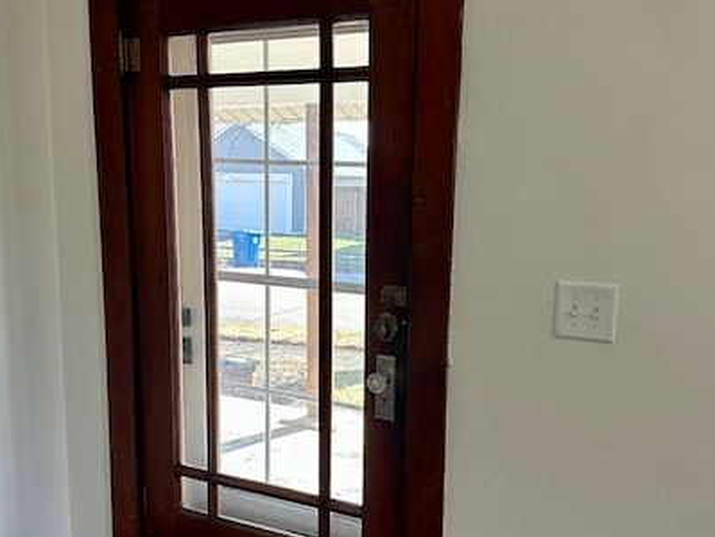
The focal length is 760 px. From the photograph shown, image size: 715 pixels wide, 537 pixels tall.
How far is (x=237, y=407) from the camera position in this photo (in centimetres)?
198

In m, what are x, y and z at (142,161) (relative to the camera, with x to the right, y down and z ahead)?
(-0.57, -0.28, 2.01)

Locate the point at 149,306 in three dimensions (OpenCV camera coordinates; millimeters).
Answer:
(-565, 106, 2052)

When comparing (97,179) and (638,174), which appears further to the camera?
(97,179)

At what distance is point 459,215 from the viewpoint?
1635 millimetres

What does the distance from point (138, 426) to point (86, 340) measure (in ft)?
0.96

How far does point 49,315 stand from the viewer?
2.18 m

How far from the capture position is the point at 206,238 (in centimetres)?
195

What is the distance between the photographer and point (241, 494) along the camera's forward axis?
2.00 m

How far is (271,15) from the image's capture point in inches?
71.1

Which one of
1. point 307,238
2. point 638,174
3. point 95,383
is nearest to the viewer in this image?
point 638,174

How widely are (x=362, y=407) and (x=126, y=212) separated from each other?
822mm

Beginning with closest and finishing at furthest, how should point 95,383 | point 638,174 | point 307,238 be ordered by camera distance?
1. point 638,174
2. point 307,238
3. point 95,383

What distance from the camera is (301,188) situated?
6.00 ft

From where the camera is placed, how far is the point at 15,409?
2.11 metres

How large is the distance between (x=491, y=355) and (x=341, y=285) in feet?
1.32

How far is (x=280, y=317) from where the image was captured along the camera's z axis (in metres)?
1.90

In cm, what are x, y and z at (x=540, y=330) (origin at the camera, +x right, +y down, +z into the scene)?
(38, 13, 158)

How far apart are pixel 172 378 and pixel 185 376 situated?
34 mm

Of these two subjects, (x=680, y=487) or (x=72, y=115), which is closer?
(x=680, y=487)

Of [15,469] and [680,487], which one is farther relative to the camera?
[15,469]

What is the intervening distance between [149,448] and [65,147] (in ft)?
2.87

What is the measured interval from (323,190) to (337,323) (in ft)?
1.05
